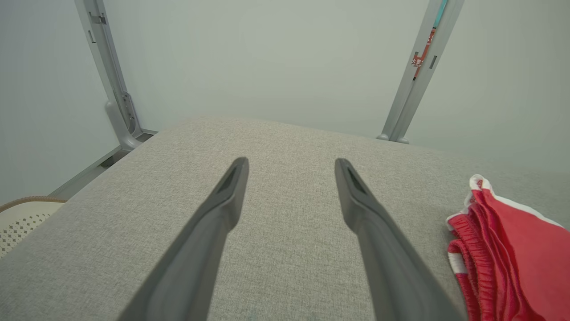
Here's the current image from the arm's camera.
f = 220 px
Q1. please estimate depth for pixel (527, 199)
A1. Pixel (527, 199) sits about 30.7 centimetres away.

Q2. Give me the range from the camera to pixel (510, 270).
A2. I'd estimate 16.3 centimetres.

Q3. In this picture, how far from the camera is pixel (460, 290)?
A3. The depth is 19.3 centimetres.

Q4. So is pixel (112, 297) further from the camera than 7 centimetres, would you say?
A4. Yes

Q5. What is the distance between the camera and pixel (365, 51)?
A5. The camera is 61.0 centimetres from pixel (365, 51).

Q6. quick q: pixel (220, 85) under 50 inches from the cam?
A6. Yes

